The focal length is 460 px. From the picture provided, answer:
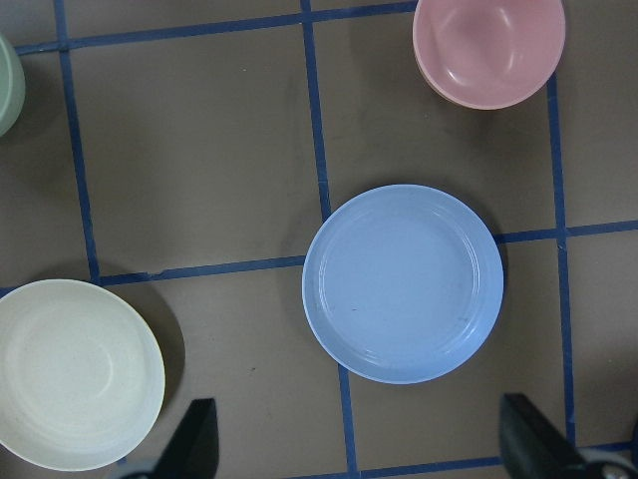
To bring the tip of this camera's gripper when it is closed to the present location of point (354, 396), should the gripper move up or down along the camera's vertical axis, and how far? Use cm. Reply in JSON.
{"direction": "down", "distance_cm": 11.0}

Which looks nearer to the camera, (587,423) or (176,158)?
(176,158)

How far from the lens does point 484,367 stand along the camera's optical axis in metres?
0.496

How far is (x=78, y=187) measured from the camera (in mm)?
473

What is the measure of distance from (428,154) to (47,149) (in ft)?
1.271

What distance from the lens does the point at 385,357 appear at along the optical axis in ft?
1.593

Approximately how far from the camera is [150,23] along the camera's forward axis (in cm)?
45.5

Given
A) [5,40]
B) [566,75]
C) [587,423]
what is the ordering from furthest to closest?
[587,423] → [566,75] → [5,40]

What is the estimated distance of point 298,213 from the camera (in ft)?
1.574

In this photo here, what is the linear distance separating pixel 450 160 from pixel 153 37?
1.056 feet

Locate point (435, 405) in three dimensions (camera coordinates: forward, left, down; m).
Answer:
(0.500, -0.124, 0.178)

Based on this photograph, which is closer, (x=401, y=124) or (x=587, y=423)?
(x=401, y=124)

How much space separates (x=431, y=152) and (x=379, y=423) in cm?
29.5

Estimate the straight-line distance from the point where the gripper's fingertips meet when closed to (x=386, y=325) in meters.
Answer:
0.332

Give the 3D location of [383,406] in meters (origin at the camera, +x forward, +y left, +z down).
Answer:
(0.500, -0.068, 0.179)

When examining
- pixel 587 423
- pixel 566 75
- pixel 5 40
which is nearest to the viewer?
pixel 5 40

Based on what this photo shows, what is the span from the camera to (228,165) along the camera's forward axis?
0.472m

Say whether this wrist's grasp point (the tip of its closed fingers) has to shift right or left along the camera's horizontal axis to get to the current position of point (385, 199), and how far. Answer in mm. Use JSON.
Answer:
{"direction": "right", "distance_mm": 53}

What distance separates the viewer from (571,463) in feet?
0.366

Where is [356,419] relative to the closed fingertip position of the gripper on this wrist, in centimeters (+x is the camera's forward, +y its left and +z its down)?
(34.1, -2.7, 13.6)

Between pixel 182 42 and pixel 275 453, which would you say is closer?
pixel 182 42

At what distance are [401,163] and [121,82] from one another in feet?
0.962

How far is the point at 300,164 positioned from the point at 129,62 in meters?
0.197

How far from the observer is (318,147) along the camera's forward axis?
0.472 meters

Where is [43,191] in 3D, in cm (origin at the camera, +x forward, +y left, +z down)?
(47.3, 28.4, -5.1)

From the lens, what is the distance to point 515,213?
48.1cm

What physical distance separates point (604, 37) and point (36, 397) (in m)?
0.690
